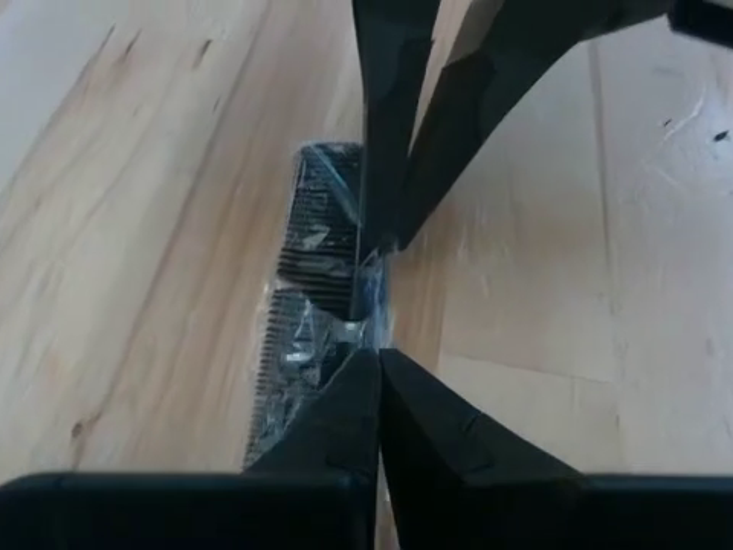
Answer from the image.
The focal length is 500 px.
Compare the depth of the spot at (248,313) and the spot at (0,112); which is closer to the camera?
The spot at (248,313)
Give me the depth of the spot at (6,439). (in inches)
4.2 in
I'd like the distance from the camera to the wrapped black comb at (313,291). (in inches)
5.1 in
Could you check which is nearer to the camera, the spot at (103,181) or the spot at (515,512)?
The spot at (515,512)
Let me know the depth of the spot at (490,437). (in inches)
2.6 in
the spot at (303,446) further than 4 in from cam
No
Using depth, how far is the spot at (0,112) from the spot at (515,512)? (in inches)
7.4 in
I'd like to know the distance between the wrapped black comb at (313,291) and the spot at (490,437). (in inches)
2.8 in
